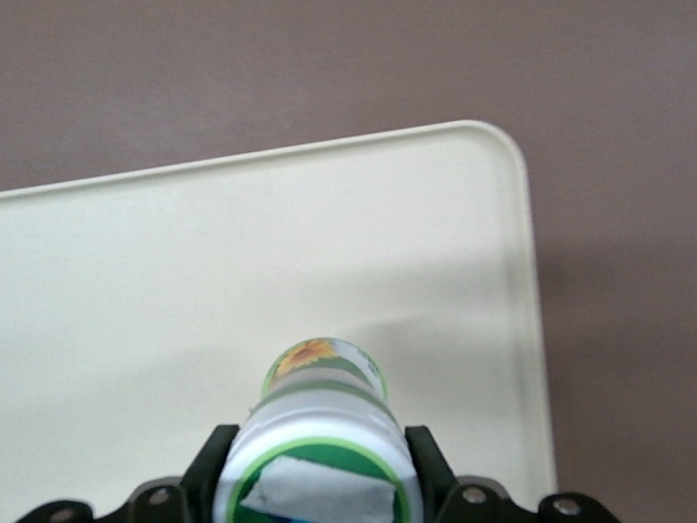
the green gum seen at (316, 494) z-depth ... 12.0 cm
estimated depth of the tray seen at (132, 296) ... 30.7 cm
estimated depth of the spot at pixel (75, 428) ... 31.8 cm
depth reading for the spot at pixel (191, 436) ... 31.8 cm
the tray seen at (132, 296) to the green gum seen at (316, 494) straight line ... 22.8 cm
3D dist the spot at pixel (62, 379) to the spot at pixel (121, 294) ... 6.9 cm
lens-to-spot at pixel (121, 294) distance ... 30.7 cm
